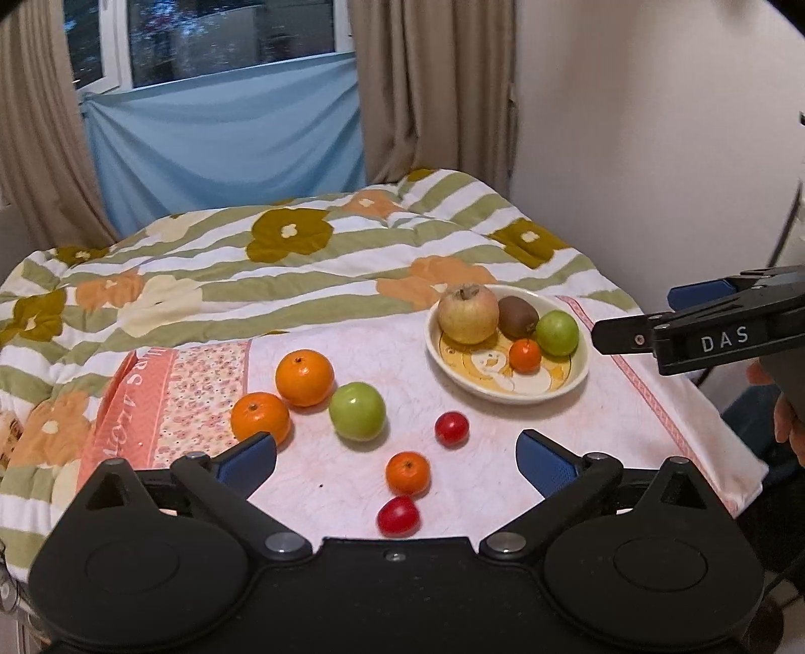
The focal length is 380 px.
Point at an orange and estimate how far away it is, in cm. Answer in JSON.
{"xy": [306, 376], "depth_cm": 35.9}
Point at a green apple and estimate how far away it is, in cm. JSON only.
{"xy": [356, 405], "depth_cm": 32.6}
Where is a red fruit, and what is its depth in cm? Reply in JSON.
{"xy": [398, 518], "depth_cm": 27.1}
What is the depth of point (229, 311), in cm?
80.6
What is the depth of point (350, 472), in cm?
32.4
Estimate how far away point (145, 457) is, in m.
0.320
